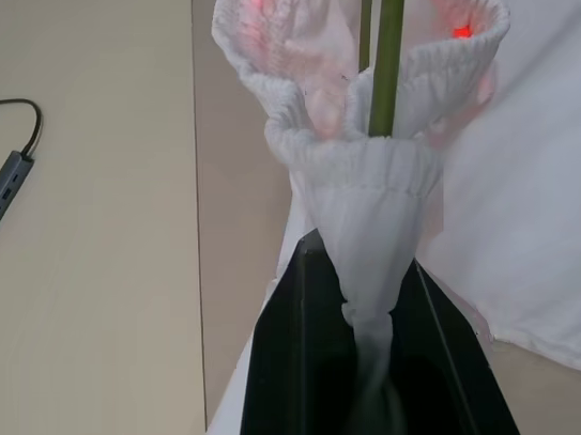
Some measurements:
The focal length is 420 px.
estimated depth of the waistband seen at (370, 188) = 6 cm
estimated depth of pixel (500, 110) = 25 cm
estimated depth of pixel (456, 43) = 8 cm
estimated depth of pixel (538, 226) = 22 cm
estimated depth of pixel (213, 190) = 32 cm
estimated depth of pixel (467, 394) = 6 cm
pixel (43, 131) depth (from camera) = 44 cm
